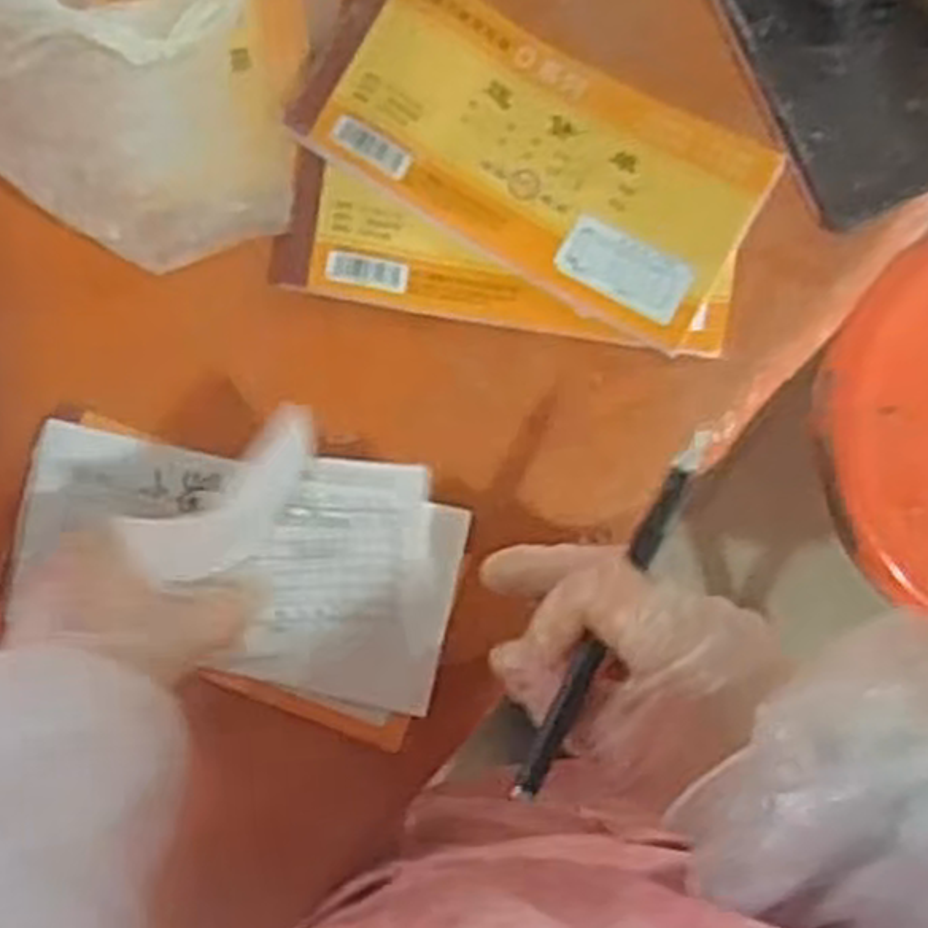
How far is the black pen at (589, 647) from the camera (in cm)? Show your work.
Edges: (699, 434), (521, 797)
Physical size parallel to the image plane ≈ 13.2 cm
Size in pixels = √((699 − 521)² + (797 − 434)²) = 404 px
Focal length ≈ 1240 px
Distance = focal length × physical size / size in pixels = 1240 × 13.2 / 404 = 40.5 cm
